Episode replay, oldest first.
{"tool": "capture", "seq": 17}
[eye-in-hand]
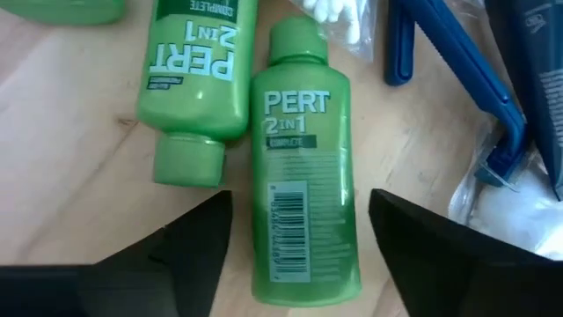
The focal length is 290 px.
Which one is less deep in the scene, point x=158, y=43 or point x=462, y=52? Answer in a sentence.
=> Out of point x=158, y=43 and point x=462, y=52, closest to the camera is point x=158, y=43.
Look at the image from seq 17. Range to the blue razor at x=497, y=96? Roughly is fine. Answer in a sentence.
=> Looking through the camera, the blue razor at x=497, y=96 is about 12 cm away.
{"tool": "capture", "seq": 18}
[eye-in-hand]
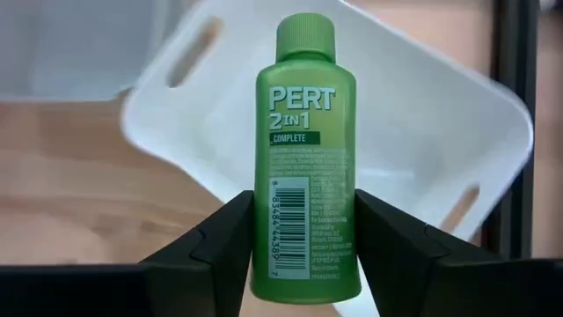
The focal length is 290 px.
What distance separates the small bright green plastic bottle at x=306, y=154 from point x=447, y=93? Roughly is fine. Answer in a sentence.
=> The actual distance between the small bright green plastic bottle at x=306, y=154 and point x=447, y=93 is close to 13 cm.
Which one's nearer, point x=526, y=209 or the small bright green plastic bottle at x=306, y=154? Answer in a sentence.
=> Between point x=526, y=209 and the small bright green plastic bottle at x=306, y=154, the one that comes first in depth is the small bright green plastic bottle at x=306, y=154.
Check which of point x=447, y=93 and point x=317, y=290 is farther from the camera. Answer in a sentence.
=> As for point x=447, y=93 and point x=317, y=290, the farther away is point x=447, y=93.
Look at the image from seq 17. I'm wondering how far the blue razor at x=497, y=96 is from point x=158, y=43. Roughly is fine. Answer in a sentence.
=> The actual distance between point x=158, y=43 and the blue razor at x=497, y=96 is close to 13 cm.
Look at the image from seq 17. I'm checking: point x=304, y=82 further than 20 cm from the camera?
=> Nope.
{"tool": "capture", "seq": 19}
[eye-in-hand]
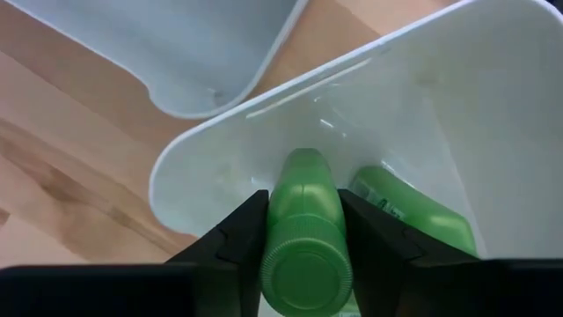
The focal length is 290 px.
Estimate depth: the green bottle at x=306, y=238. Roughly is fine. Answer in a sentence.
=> Relative to the camera, the green bottle at x=306, y=238 sits at a depth of 7 cm.
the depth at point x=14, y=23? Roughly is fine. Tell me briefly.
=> The image puts point x=14, y=23 at a depth of 17 cm.
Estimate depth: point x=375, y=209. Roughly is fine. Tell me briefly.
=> The distance between the lens and point x=375, y=209 is 9 cm.
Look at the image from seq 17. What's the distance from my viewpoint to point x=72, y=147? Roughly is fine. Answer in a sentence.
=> From where the picture was taken, point x=72, y=147 is about 10 cm away.
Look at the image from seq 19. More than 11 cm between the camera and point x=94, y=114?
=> Yep.
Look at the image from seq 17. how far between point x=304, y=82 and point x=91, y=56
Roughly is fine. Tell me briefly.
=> The distance from point x=304, y=82 to point x=91, y=56 is 8 cm.
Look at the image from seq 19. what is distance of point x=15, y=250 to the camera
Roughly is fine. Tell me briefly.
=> The camera sees point x=15, y=250 at a depth of 19 cm.
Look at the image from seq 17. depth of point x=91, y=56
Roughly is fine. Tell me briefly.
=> The depth of point x=91, y=56 is 11 cm.
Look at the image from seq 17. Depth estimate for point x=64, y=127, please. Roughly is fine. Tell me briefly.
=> Measured from the camera, point x=64, y=127 is 10 cm away.
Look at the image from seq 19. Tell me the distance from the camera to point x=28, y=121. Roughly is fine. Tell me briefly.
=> The depth at point x=28, y=121 is 17 cm.
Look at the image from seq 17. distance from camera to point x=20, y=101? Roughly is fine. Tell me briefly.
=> Point x=20, y=101 lies at roughly 10 cm from the camera.
